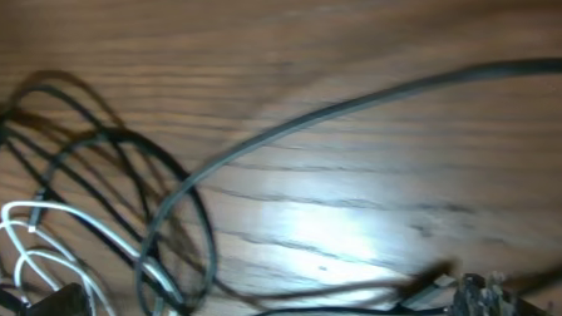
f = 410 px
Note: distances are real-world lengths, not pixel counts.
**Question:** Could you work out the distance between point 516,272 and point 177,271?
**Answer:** Approximately 17.8 cm.

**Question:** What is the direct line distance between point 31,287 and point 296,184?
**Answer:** Approximately 24.6 cm.

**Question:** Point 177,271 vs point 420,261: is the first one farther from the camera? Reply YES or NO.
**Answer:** YES.

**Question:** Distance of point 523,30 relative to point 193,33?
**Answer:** Approximately 13.3 cm.

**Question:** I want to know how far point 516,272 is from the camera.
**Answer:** Approximately 17.5 cm.

